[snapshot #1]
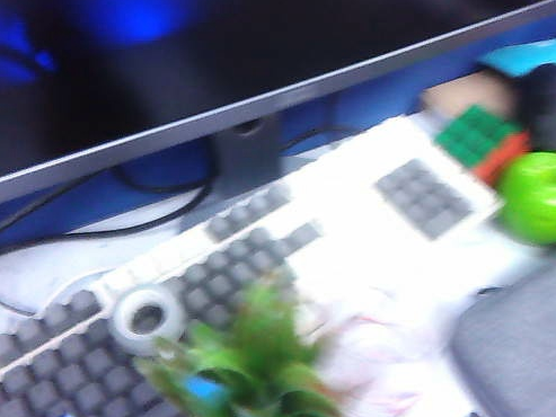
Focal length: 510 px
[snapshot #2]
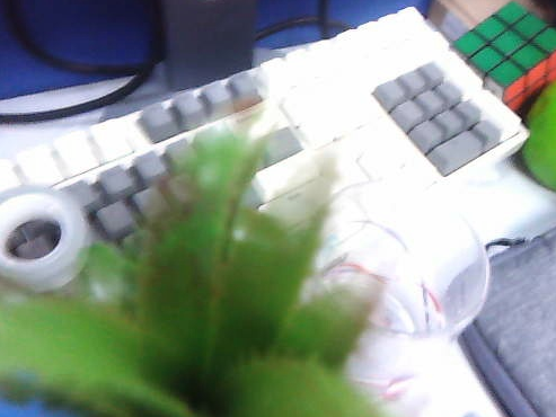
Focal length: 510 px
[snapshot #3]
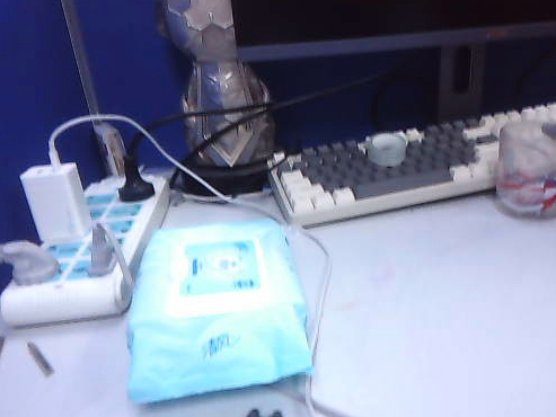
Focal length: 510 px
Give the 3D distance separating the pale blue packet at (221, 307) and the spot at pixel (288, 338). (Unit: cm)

It comes to 5.2 centimeters.

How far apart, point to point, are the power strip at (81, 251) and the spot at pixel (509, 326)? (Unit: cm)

About 37.2 centimeters, straight-line.

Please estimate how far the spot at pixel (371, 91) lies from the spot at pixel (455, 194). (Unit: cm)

It comes to 25.1 centimeters.

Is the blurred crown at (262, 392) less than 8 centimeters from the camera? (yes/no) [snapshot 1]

no

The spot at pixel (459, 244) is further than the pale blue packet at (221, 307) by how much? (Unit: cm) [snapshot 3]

Just about 14.1 centimeters.

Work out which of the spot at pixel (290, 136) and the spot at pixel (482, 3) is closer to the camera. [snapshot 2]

The spot at pixel (290, 136) is in front.

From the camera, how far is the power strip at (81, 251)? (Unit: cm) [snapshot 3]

It's about 48.3 centimeters away.

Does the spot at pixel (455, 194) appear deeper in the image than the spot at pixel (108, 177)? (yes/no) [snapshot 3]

no

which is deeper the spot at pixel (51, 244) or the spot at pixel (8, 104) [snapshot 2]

Farther: the spot at pixel (8, 104)

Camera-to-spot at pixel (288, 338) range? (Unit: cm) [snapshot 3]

Around 33.4 centimeters.

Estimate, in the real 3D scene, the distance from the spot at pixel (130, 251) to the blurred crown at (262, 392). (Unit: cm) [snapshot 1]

Roughly 33.3 centimeters in a straight line.

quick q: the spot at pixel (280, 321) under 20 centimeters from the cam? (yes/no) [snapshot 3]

no

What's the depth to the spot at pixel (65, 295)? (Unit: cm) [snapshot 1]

That's 44.4 centimeters.

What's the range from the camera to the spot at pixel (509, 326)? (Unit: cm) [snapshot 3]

About 37.6 centimeters from the camera.

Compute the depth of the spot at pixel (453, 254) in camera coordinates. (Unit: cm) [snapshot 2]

It's about 23.1 centimeters away.

